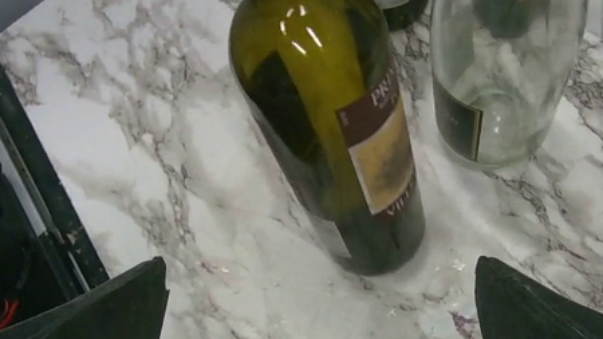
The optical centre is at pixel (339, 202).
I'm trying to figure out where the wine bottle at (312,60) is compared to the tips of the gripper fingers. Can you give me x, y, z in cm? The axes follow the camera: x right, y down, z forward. (-0.5, -7.7, 6.5)
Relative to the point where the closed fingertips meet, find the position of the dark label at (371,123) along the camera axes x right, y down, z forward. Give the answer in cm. (2.1, -5.5, 9.3)
